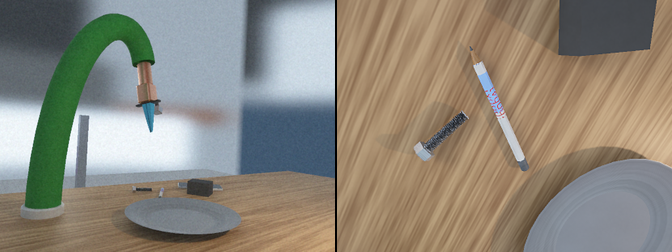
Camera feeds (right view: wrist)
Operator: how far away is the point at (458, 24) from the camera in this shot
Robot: approximately 0.242 m
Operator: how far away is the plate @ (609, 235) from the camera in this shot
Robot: approximately 0.370 m
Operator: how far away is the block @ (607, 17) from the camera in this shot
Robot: approximately 0.235 m
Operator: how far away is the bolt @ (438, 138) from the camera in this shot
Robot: approximately 0.252 m
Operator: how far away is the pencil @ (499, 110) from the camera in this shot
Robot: approximately 0.266 m
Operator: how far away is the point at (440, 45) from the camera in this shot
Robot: approximately 0.242 m
